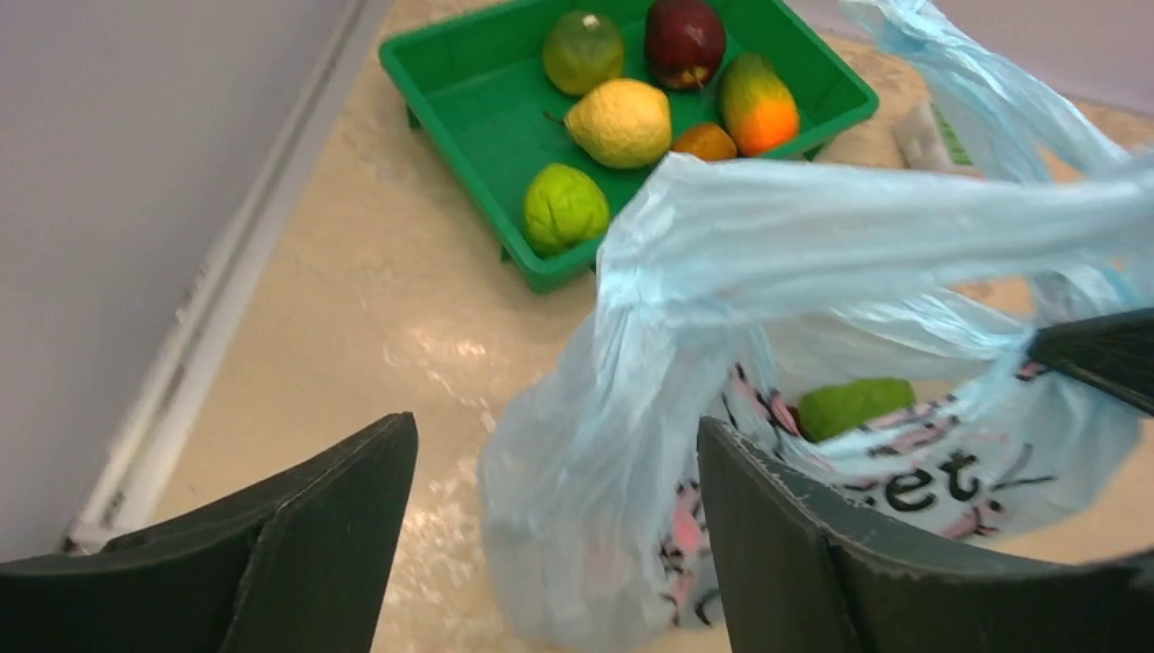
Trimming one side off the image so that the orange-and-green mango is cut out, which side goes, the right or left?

right

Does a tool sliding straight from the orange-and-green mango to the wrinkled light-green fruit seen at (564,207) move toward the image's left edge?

yes

